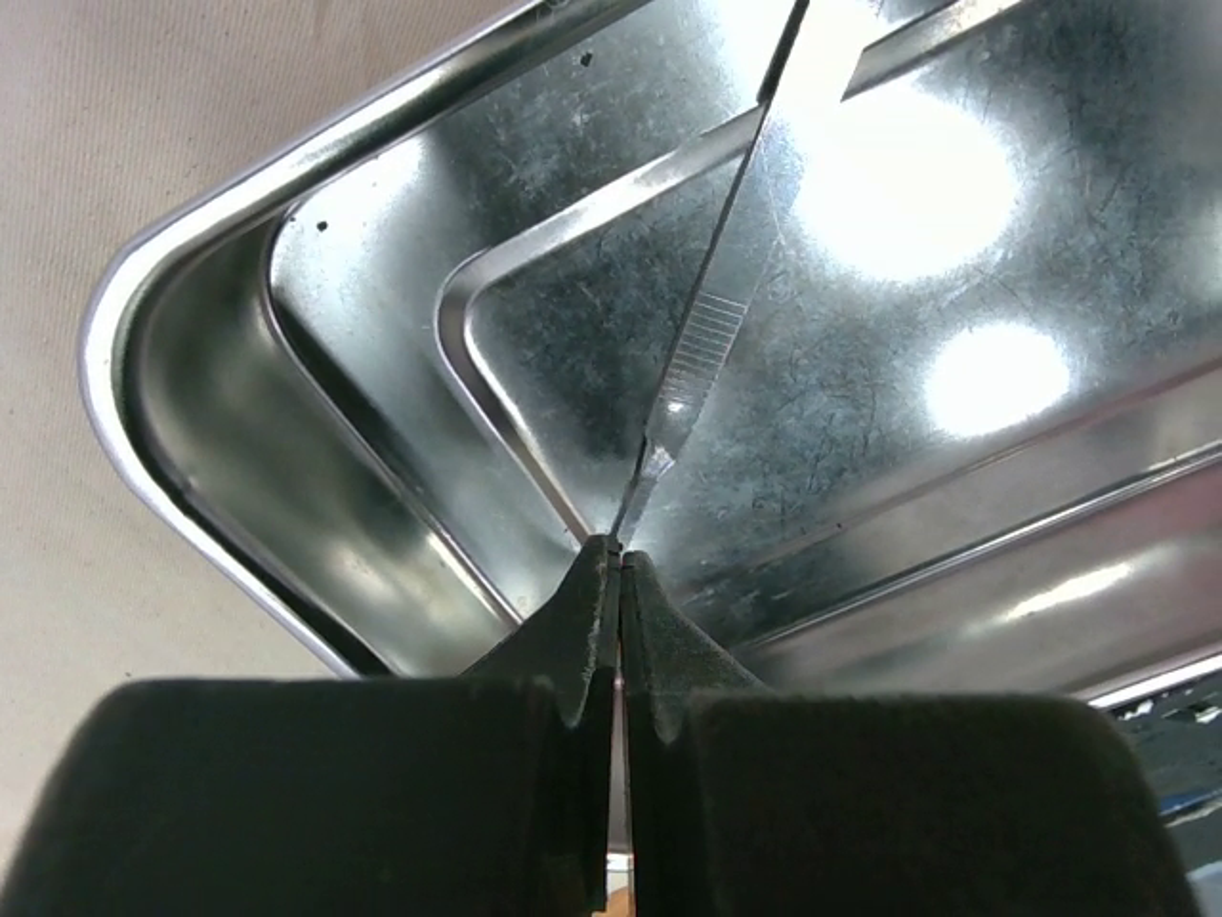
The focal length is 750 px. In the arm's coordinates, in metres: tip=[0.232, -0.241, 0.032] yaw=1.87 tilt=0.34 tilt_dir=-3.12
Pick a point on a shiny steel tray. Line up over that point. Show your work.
Shiny steel tray: at (371, 371)
Where the gripper would land: (612, 504)
Offset right in the picture ≈ -0.047 m
Offset up in the picture ≈ 0.034 m
Picture right, in the arm's axes = (cos(yaw), sin(yaw)) = (cos(1.87), sin(1.87)) = (-0.295, 0.956)
Picture up, in the arm's axes = (-sin(yaw), cos(yaw)) = (-0.956, -0.295)
Move = offset right × picture right + offset up × picture up = -0.047 × (-0.295, 0.956) + 0.034 × (-0.956, -0.295) = (-0.019, -0.055) m
Target = tip + move = (0.232, -0.241) + (-0.019, -0.055) = (0.213, -0.296) m
Length of the move = √((-0.019)² + (-0.055)²) = 0.058 m
Lined up before the move (within 0.02 m)? 0.058 ≥ 0.02, so no
